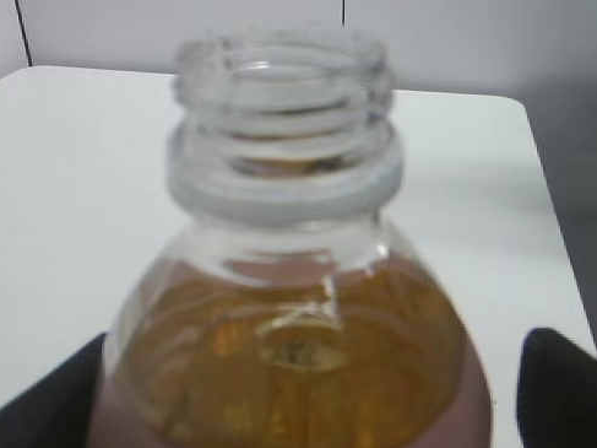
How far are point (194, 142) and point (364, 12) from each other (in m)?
0.221

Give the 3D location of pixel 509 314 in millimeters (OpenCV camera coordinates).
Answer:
(112, 48, 322)

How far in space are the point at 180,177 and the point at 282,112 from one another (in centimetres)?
12.5

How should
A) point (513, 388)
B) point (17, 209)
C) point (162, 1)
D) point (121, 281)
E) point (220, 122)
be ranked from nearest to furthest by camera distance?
point (513, 388) < point (121, 281) < point (17, 209) < point (220, 122) < point (162, 1)

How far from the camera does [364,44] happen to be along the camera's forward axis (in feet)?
1.948

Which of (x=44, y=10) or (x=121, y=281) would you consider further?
(x=44, y=10)

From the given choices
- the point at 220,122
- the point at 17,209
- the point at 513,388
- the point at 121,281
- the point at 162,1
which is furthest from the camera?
the point at 162,1

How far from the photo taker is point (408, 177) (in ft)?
1.478

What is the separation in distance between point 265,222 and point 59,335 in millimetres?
143

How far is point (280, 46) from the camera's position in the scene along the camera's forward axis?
60.6cm

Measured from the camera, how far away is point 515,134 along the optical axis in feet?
1.681

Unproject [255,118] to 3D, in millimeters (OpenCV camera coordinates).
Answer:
(-37, -91, 519)

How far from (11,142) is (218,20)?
0.775 ft

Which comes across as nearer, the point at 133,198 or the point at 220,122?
the point at 133,198

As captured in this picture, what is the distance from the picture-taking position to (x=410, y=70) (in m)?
0.601

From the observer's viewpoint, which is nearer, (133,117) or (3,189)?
(3,189)

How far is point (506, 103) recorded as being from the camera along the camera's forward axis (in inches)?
22.46

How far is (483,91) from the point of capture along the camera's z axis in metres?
0.596

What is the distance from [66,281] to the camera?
347 millimetres

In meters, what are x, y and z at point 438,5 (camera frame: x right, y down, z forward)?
(0.132, -0.207, 0.562)

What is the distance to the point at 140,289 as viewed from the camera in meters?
0.339

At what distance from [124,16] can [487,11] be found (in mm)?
364

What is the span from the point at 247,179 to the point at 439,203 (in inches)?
5.49
